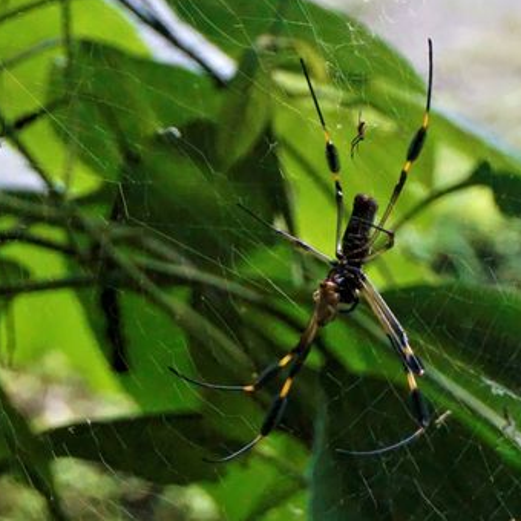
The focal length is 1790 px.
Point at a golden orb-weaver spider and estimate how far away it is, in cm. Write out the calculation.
Position in the image: (345, 287)
Endpoints: (244, 452), (428, 39)
Size in the image = √((428 - 244)² + (452 - 39)²) = 452 px
Physical size ≈ 12.0 cm
Distance = focal length × physical size / size in the image = 1790 × 12.0 / 452 = 47.5 cm
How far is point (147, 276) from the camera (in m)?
0.458
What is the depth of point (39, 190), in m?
0.455
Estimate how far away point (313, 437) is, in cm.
44.9
